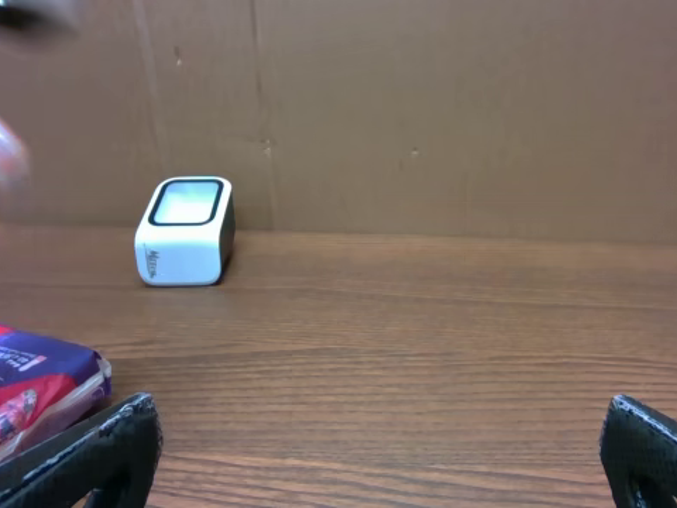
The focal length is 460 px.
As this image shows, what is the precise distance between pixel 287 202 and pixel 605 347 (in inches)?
16.83

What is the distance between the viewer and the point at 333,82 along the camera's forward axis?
0.564 meters

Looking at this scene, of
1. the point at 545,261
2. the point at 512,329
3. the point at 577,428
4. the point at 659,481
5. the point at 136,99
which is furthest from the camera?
the point at 136,99

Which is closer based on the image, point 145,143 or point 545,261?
point 545,261

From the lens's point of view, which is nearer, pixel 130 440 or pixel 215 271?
pixel 130 440

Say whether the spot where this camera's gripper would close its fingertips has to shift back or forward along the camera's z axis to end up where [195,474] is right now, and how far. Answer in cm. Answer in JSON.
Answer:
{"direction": "forward", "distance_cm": 20.6}

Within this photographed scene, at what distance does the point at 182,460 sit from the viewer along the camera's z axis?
31.0 centimetres

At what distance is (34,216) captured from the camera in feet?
2.315

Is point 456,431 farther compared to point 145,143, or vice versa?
point 145,143

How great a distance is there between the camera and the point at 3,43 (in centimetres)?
60.0

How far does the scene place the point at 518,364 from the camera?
38.2cm

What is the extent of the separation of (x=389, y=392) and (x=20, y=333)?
0.273m

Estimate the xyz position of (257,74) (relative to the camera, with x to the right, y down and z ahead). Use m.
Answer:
(-0.098, -0.222, 0.572)

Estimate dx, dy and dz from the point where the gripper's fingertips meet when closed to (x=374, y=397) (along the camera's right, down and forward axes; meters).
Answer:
(0.020, 0.077, 0.261)

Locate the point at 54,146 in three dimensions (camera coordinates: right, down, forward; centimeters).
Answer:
(-38.3, -14.7, 65.2)

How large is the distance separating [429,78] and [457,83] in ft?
0.115

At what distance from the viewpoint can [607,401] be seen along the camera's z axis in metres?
0.339

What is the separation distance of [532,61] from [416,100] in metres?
0.143

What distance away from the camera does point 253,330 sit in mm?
440

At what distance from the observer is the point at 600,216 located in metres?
0.588

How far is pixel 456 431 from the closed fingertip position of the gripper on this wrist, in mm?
256

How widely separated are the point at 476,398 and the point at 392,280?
0.198m

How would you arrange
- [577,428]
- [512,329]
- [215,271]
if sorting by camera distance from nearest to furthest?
[577,428] → [512,329] → [215,271]

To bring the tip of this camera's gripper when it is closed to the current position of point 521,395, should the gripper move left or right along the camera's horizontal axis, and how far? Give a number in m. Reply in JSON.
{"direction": "right", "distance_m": 0.136}

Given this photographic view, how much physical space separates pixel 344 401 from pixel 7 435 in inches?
8.16

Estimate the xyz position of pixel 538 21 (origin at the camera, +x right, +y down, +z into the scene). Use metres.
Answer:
(0.228, -0.265, 0.501)

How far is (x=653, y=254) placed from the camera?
56.2 cm
